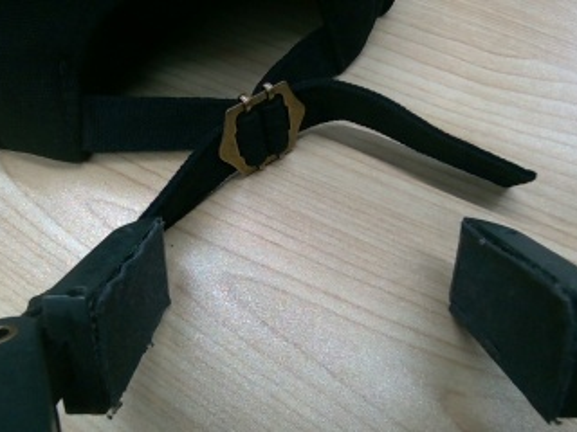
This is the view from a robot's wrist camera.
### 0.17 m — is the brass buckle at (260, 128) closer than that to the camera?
Yes.

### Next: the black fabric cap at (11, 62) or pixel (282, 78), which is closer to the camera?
The black fabric cap at (11, 62), by the look of it.

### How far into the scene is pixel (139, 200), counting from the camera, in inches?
Somewhere near 4.6 in.

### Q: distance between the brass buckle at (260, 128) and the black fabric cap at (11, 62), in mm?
Straight line: 71 mm.

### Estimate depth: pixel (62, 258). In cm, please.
Approximately 10.9 cm.

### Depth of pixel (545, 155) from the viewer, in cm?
Roughly 12.9 cm from the viewpoint.

